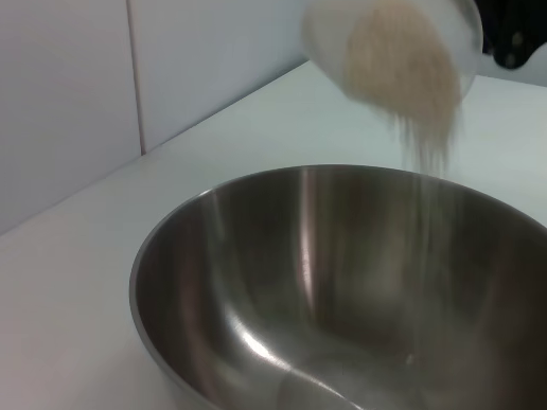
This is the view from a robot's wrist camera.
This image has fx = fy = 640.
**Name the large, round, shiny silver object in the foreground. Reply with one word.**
Bowl

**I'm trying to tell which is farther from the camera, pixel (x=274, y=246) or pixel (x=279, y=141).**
pixel (x=279, y=141)

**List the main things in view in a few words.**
Metal bowl, tilted cup, pouring grains, white counter, wall

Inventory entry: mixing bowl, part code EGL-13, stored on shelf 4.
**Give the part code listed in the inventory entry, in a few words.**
Part code EGL-13

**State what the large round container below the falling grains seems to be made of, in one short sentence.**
It seems to be made of stainless steel.

